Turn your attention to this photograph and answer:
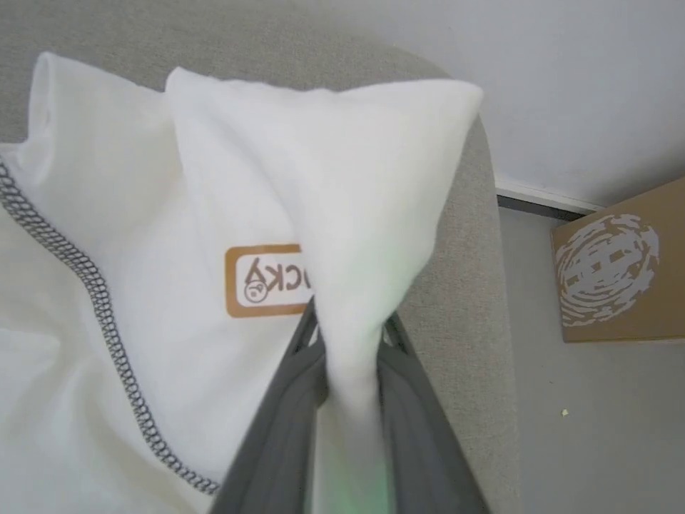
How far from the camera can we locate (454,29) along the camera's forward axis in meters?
0.368

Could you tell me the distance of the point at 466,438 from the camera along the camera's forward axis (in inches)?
8.47

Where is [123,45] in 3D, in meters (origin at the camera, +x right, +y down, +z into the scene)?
(-0.135, -0.130, 0.213)

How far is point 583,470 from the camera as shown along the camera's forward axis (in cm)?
63.6

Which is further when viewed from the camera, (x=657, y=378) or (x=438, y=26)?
(x=657, y=378)

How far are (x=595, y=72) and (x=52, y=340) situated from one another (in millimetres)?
556

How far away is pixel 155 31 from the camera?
0.737 ft

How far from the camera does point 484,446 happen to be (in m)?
0.219

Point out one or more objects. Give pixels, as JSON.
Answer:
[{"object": "garment", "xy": [110, 235]}]

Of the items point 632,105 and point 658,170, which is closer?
point 632,105

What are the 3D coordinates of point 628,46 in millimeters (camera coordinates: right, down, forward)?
(313, -231, 364)

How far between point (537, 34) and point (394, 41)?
0.153 meters

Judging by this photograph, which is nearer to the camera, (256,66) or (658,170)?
(256,66)

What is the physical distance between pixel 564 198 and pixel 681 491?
0.669 m

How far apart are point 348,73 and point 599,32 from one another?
29.4 centimetres

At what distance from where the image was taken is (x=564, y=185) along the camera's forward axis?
66.5 cm

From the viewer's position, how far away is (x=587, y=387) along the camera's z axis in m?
0.683

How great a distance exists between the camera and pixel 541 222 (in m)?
0.757
